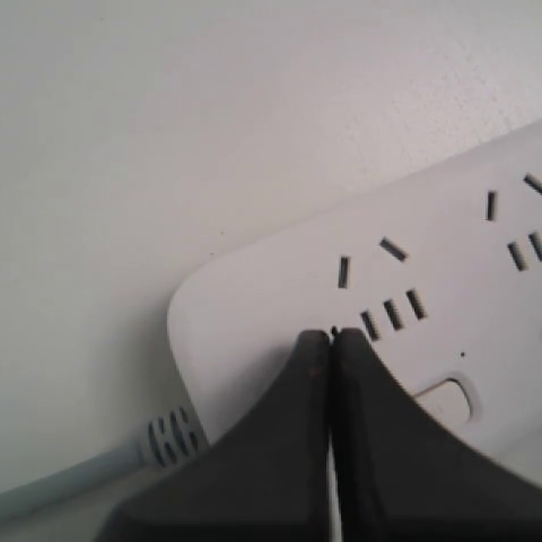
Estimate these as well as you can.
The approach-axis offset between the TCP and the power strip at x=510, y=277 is twenty-eight millimetres.
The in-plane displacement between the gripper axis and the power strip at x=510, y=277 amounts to forty-five millimetres to the right and fifteen millimetres up.
